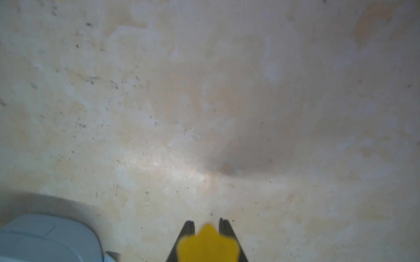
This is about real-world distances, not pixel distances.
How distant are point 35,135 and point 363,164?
25.8cm

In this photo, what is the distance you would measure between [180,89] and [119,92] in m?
0.043

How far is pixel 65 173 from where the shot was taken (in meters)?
0.133

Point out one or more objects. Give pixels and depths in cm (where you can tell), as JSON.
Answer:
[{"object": "yellow-handled screwdriver", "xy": [208, 245]}, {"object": "alarm", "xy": [45, 237], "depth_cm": 12.9}]

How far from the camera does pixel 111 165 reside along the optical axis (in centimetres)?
12.5

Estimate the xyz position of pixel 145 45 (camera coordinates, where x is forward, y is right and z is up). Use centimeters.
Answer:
(9.2, -3.8, 5.4)

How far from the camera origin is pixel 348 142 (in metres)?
0.102

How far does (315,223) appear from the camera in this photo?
129mm

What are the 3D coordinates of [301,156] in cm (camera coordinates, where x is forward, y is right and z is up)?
(10.9, 6.9, -1.3)

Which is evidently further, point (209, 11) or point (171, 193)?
point (171, 193)

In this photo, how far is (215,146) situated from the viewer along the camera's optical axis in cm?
11.1

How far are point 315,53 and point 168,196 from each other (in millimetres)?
144

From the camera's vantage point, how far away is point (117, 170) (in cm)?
12.7

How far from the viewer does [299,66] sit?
0.291ft

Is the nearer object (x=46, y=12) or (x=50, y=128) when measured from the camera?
(x=46, y=12)

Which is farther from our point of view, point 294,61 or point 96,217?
point 96,217

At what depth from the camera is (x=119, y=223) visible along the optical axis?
0.149 meters
